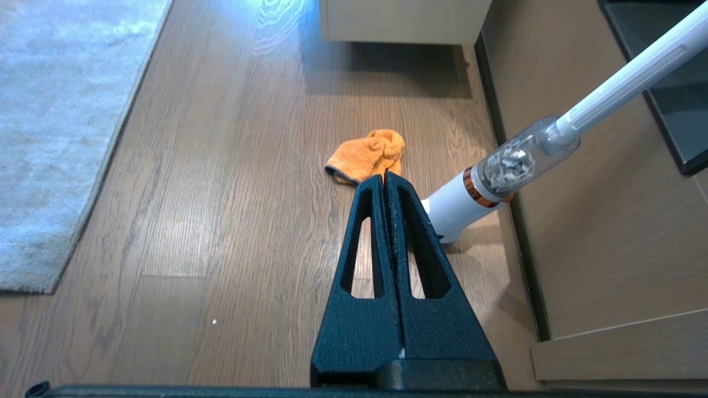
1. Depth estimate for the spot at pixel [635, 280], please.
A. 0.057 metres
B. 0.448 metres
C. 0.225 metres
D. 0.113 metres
B. 0.448 metres
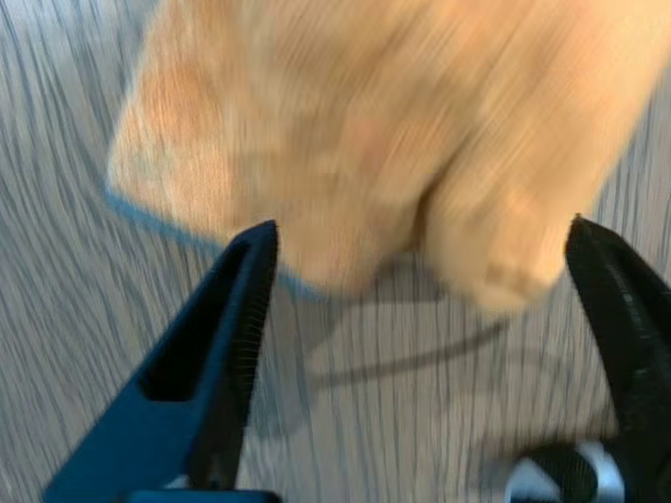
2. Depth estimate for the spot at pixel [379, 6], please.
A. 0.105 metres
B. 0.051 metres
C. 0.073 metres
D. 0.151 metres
D. 0.151 metres
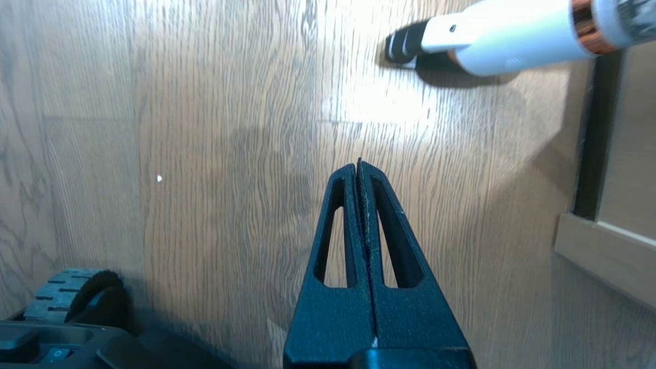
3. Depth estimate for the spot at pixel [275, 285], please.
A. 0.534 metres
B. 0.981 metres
A. 0.534 metres
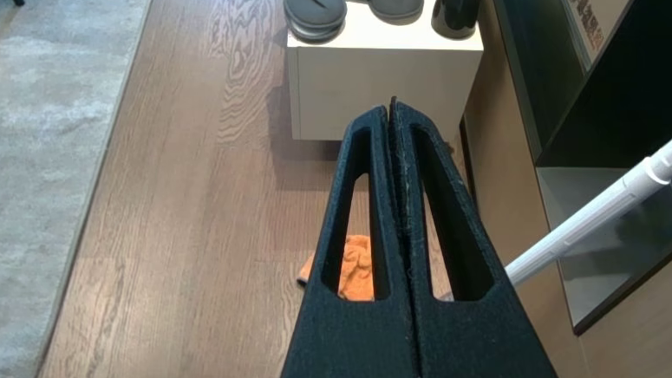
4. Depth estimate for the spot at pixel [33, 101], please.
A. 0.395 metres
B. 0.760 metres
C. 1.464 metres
C. 1.464 metres
